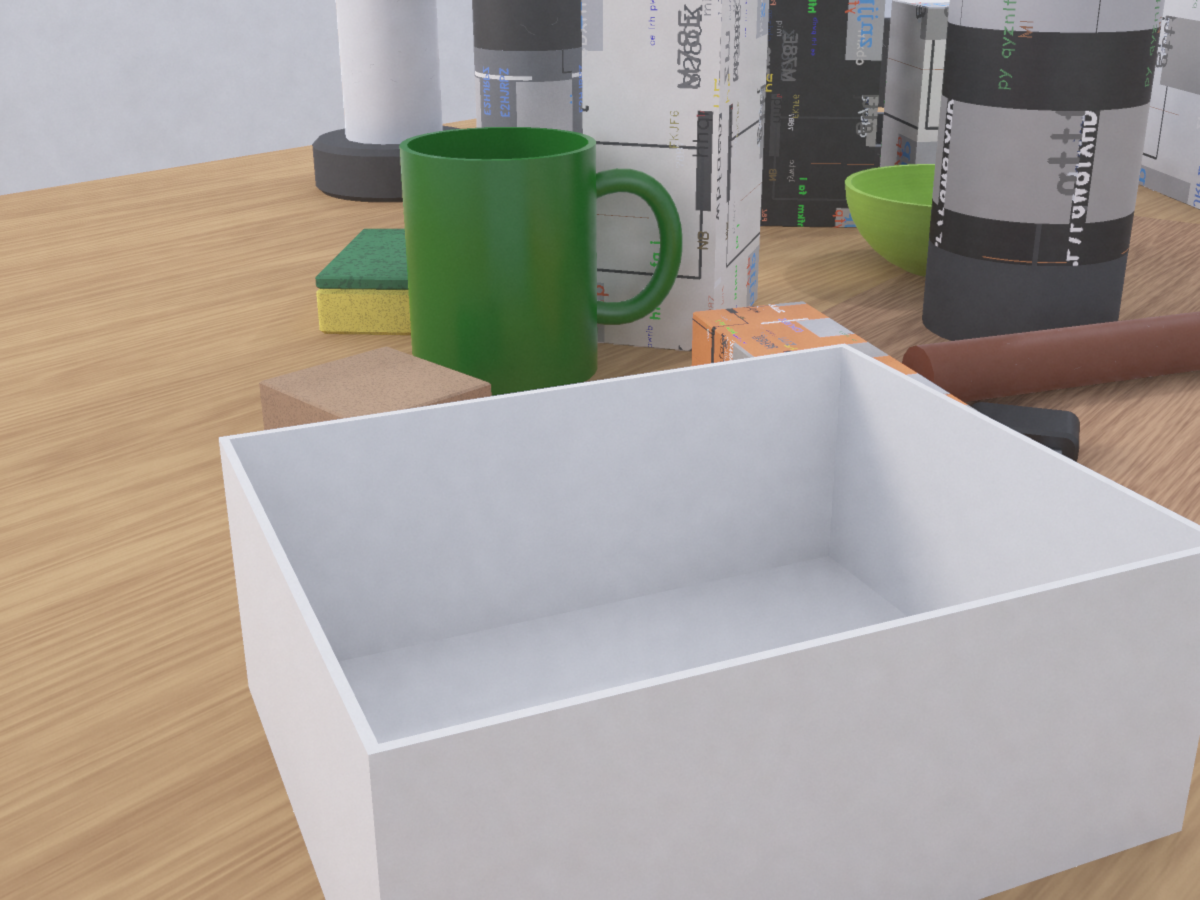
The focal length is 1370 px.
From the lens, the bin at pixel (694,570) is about forty centimetres away.
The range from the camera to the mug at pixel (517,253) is fifty-three centimetres.
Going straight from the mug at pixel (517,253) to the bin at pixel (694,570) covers nineteen centimetres.
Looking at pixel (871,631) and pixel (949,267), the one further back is pixel (949,267).
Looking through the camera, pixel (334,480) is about thirty-four centimetres away.
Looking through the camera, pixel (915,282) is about seventy-one centimetres away.
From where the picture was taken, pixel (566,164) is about fifty-three centimetres away.
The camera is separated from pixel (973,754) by twenty-six centimetres.
